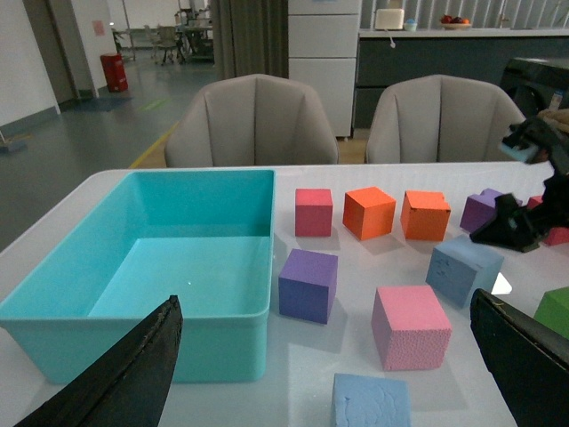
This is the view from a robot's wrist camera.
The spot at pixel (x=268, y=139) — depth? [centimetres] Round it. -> 106
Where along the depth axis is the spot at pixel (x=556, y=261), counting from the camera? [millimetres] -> 520
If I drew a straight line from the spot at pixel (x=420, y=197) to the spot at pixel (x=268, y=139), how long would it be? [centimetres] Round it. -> 60
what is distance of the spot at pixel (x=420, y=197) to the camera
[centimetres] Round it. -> 57
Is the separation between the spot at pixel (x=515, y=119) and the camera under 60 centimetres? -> no
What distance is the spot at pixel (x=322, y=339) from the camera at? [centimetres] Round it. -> 40
